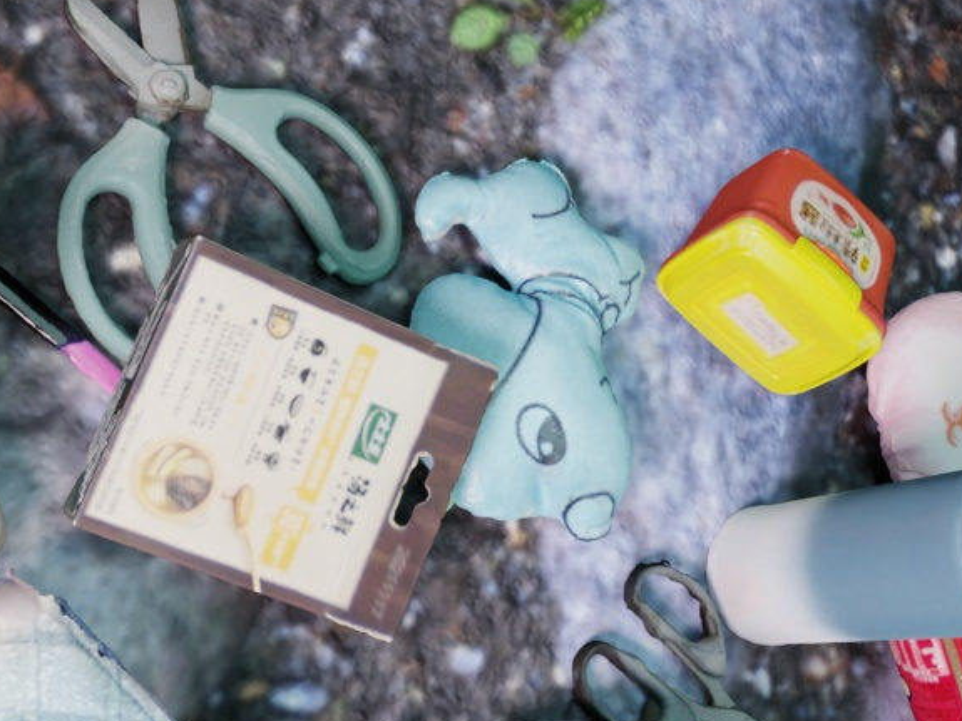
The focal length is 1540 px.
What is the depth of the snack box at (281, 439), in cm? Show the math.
Endpoints: (124, 365), (451, 505)
True span: about 13.4 cm
Apparent span = sqrt((451 - 124)^2 + (505 - 365)^2) = 356 px
Distance = focal length * true span / apparent span = 1540 * 13.4 / 356 = 58.0 cm
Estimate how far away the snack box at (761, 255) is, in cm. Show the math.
Endpoints: (709, 204), (876, 350)
True span: about 10.1 cm
Apparent span = sqrt((876 - 709)^2 + (350 - 204)^2) = 222 px
Distance = focal length * true span / apparent span = 1540 * 10.1 / 222 = 70.1 cm
